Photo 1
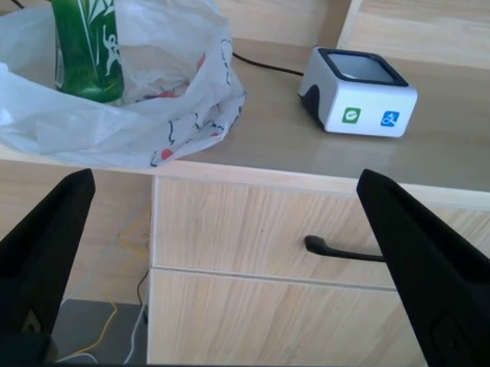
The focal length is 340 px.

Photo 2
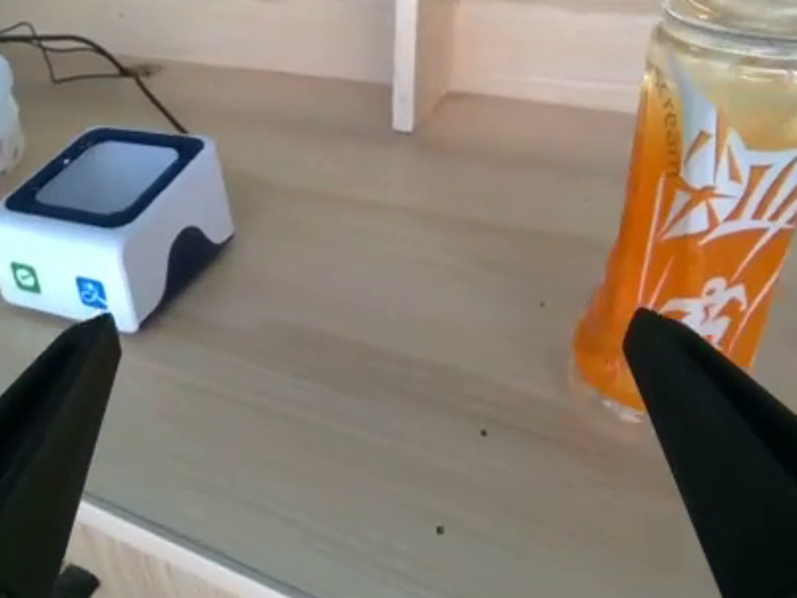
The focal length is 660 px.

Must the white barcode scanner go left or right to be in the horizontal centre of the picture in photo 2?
right
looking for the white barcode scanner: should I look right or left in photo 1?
right
